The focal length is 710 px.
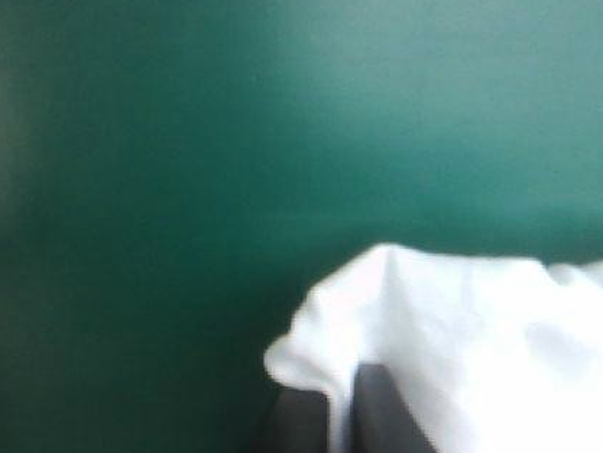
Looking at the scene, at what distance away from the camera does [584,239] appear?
13.4cm

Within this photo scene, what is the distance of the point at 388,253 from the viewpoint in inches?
4.90

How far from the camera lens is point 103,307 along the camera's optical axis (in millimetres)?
130

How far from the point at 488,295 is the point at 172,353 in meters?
0.059

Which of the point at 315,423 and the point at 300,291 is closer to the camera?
the point at 315,423

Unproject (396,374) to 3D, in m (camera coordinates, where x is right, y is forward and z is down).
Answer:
(0.017, 0.126, 0.026)

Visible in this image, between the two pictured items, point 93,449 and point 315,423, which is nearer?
point 315,423

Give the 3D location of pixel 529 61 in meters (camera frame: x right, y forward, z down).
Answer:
(0.039, 0.121, -0.028)

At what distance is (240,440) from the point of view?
0.477 feet

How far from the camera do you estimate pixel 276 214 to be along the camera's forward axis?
0.416ft

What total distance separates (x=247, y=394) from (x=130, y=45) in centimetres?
6.9

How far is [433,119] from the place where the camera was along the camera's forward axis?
0.123 metres

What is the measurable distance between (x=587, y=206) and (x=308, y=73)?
0.192 ft

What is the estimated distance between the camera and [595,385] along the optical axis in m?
0.128

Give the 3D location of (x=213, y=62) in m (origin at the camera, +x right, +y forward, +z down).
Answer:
(-0.014, 0.115, -0.026)

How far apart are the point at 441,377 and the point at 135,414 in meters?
0.059

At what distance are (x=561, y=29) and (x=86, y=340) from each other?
3.94 inches

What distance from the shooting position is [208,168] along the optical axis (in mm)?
122

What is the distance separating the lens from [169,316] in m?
0.132

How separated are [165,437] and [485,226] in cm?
7.4
